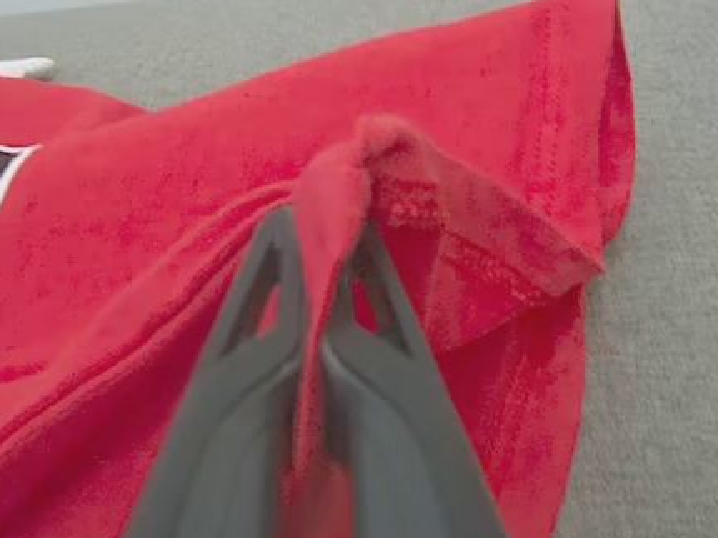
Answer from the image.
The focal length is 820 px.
Measured from the camera, the closer of pixel <675, 490> and pixel <427, 39> is pixel <675, 490>.
The picture puts pixel <690, 500> at a depth of 0.170 meters.
Pixel <427, 39> and pixel <675, 490> are 0.127 meters apart.
Measured from the camera, pixel <473, 129> is 0.208 meters away.
Comparing how far pixel <65, 180> and pixel <435, 14> are from the camera, the nearer is pixel <65, 180>.
The camera depth at pixel <222, 60> is 0.341 meters.
